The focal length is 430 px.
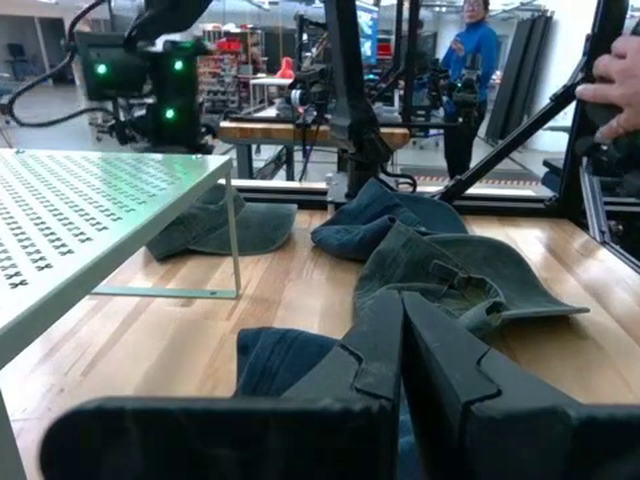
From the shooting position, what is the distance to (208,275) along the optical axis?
22.05 inches

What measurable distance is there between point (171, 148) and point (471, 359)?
566 millimetres

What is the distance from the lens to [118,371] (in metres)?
0.392

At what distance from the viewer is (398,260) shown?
1.671 feet

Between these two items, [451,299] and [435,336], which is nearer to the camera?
[435,336]

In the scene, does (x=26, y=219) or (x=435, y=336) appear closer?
(x=435, y=336)

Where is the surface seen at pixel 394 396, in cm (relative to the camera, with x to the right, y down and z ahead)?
(1.0, 2.2, 6.0)

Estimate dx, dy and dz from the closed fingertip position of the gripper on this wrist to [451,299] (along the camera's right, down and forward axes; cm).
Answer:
(12.7, 4.7, 36.4)

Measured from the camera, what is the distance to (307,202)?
82.2cm

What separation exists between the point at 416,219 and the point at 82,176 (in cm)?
42.2

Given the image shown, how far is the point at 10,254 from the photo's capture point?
0.234m

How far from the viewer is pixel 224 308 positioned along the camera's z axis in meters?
0.485

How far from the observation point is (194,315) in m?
0.474

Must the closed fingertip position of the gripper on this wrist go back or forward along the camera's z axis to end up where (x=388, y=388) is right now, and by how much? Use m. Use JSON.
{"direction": "back", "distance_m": 0.047}

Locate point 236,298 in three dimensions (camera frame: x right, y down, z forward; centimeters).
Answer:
(-9.4, 6.7, 50.7)

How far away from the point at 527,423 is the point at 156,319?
0.472m

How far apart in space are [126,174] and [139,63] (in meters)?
0.211

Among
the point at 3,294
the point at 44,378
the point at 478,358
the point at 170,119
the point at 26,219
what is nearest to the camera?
the point at 478,358

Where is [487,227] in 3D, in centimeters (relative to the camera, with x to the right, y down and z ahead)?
(29.6, -2.2, 74.0)

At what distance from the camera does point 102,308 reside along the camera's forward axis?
488mm

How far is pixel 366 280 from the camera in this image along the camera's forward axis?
50.8 centimetres

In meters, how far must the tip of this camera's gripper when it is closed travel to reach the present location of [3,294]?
0.175

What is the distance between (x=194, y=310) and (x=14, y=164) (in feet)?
0.694

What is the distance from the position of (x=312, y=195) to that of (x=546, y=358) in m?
0.560

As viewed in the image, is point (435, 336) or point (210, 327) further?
point (210, 327)

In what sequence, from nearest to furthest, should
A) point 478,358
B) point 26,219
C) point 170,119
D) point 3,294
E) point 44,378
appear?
point 478,358 → point 3,294 → point 26,219 → point 44,378 → point 170,119

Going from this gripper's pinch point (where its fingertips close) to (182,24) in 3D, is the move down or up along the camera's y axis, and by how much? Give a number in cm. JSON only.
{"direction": "up", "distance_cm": 27.7}
